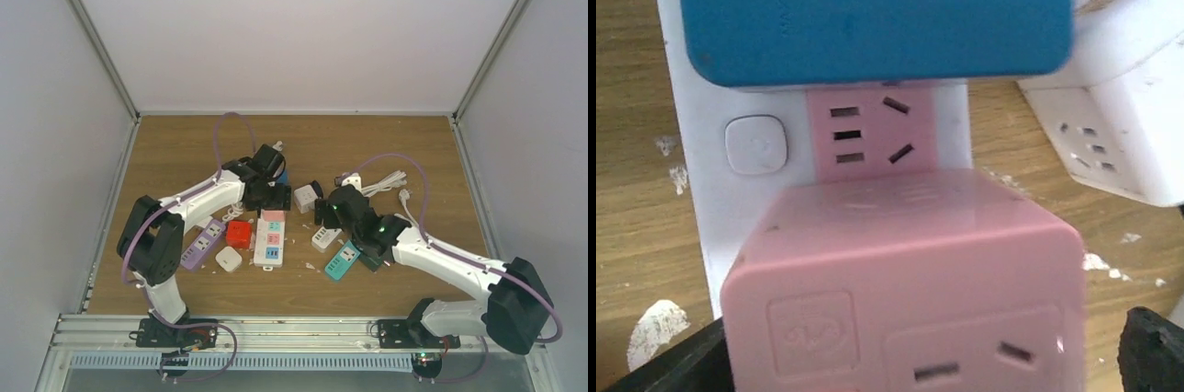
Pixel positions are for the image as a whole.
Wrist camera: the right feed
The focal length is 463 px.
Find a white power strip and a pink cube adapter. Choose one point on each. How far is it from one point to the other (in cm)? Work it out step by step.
White power strip: at (738, 201), depth: about 12.2 cm
Pink cube adapter: at (901, 287), depth: about 7.3 cm
Difference across the image: about 4.8 cm
Depth difference = 12.2 - 7.3 = 4.9 cm
Distance = sqrt(difference across the image^2 + depth difference^2) = sqrt(4.8^2 + 4.9^2) = 6.9 cm
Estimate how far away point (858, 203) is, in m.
0.102
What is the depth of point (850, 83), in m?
0.069
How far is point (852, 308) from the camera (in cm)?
7.1
